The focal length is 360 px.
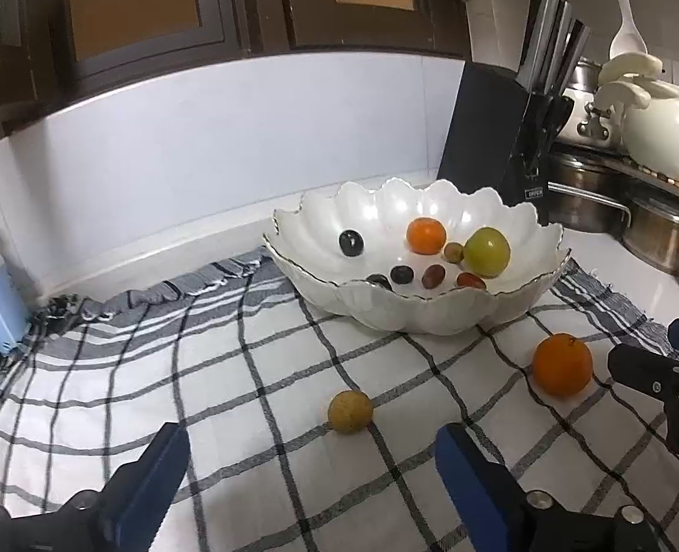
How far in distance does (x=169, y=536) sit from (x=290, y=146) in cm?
43.1

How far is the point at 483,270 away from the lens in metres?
0.34

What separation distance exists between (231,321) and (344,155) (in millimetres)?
284

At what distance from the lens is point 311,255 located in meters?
0.38

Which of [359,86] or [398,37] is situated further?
[398,37]

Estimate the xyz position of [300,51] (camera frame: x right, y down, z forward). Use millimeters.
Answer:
(-49, -329, 452)

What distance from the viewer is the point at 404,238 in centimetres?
43.1

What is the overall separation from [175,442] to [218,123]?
39.0 centimetres

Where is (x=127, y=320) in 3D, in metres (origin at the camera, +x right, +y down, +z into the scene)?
(-0.227, 0.042, 0.339)

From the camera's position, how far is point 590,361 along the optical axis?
20.6cm

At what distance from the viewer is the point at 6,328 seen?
0.27 metres

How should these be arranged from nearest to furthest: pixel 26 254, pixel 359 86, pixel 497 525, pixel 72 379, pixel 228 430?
pixel 497 525 < pixel 228 430 < pixel 72 379 < pixel 26 254 < pixel 359 86

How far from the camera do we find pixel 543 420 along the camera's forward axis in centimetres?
19.8

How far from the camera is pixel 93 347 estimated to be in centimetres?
30.1

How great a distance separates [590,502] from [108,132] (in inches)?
20.92

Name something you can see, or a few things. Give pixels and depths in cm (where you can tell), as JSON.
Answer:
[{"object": "green fruit", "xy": [487, 251], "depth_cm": 32.9}, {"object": "checked cloth", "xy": [257, 489], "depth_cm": 17.4}, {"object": "black knife block", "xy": [499, 135], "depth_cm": 38.1}, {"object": "white scalloped bowl", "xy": [434, 315], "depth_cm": 23.3}, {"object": "white casserole", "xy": [669, 135]}, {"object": "small yellow fruit", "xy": [350, 412], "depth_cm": 20.2}]

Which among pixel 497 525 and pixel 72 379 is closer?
pixel 497 525

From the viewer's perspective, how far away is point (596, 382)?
0.22 m
